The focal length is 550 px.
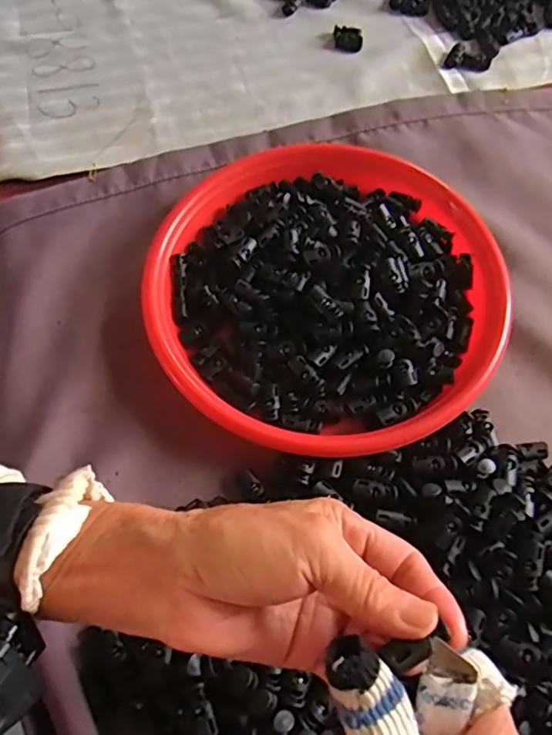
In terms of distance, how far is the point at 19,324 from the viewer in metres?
0.411

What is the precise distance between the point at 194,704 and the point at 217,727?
1.6cm

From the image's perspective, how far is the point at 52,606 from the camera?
23.5cm

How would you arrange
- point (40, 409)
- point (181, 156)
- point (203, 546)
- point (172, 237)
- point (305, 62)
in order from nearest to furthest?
point (203, 546) < point (40, 409) < point (172, 237) < point (181, 156) < point (305, 62)

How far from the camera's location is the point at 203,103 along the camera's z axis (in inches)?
20.40

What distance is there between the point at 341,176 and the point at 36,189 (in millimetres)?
256

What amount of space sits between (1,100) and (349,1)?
36.2 cm

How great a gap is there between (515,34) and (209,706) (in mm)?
635

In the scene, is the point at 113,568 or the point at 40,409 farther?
the point at 40,409

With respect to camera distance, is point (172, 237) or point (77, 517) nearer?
point (77, 517)

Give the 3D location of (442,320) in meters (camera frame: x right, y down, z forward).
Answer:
(0.120, -0.034, 0.400)

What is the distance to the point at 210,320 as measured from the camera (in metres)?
0.404

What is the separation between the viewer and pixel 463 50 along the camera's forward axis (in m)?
0.541

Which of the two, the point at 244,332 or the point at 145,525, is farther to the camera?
the point at 244,332

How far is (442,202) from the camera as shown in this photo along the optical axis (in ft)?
1.416

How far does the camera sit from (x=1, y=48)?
0.550 metres

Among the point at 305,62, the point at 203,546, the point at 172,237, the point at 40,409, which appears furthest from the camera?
the point at 305,62

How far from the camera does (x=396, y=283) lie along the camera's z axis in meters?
0.392

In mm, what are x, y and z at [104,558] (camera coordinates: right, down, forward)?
(-71, 79, 230)

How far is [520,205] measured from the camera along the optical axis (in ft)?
1.494

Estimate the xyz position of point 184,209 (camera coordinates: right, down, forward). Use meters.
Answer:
(-0.071, -0.123, 0.430)

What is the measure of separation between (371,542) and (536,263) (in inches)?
11.57

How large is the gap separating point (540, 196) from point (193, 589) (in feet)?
1.380
